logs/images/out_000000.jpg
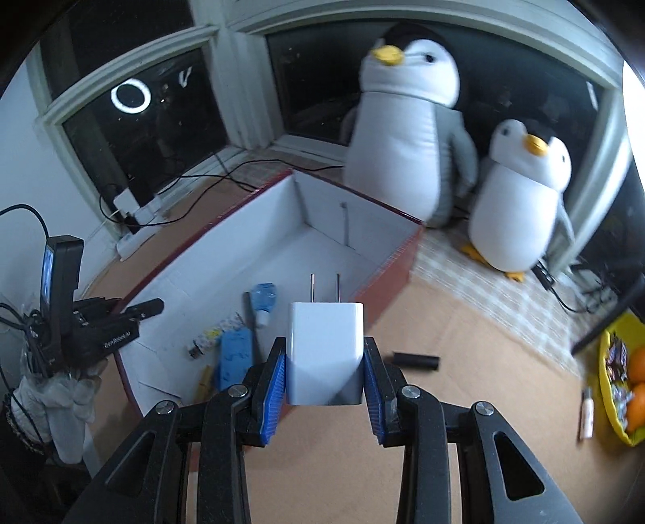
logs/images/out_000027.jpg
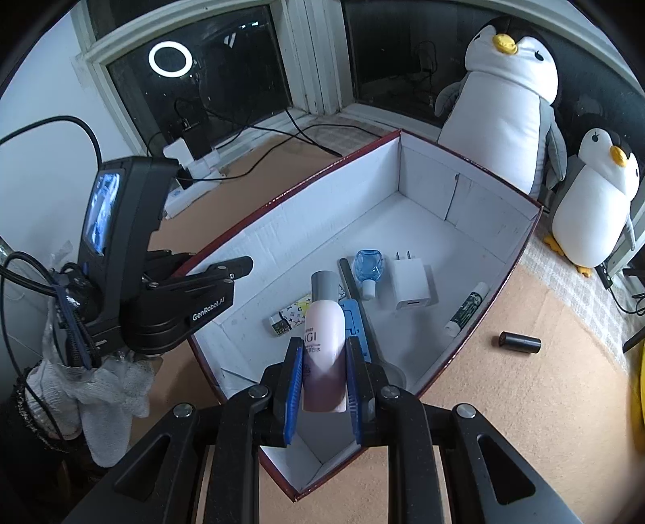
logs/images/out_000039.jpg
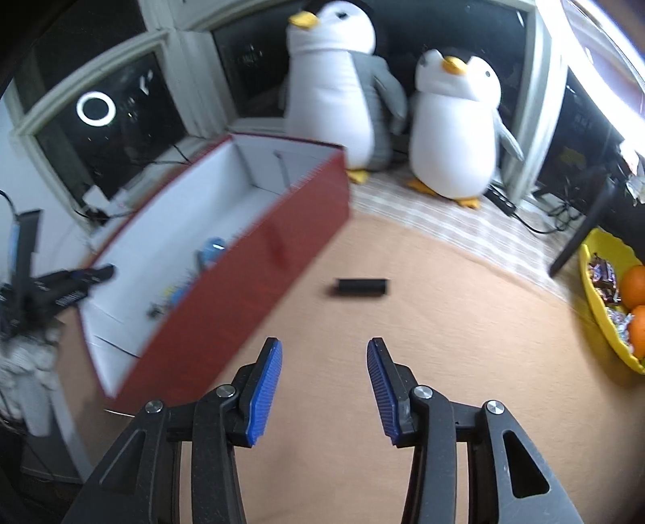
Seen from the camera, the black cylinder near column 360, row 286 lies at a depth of 24.1 cm.
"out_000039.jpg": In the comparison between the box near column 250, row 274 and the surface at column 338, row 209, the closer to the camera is the box near column 250, row 274.
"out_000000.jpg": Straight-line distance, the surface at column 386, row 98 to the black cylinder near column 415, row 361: 30.2 cm.
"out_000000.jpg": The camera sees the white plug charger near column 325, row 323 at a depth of 10.6 cm.
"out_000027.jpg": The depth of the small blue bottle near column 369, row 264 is 26.5 cm.
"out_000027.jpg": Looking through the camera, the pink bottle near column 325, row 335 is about 10.9 cm away.
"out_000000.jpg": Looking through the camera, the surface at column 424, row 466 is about 4.5 cm away.
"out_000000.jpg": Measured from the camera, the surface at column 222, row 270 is 31.2 cm away.
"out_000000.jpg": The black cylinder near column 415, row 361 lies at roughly 23.5 cm from the camera.
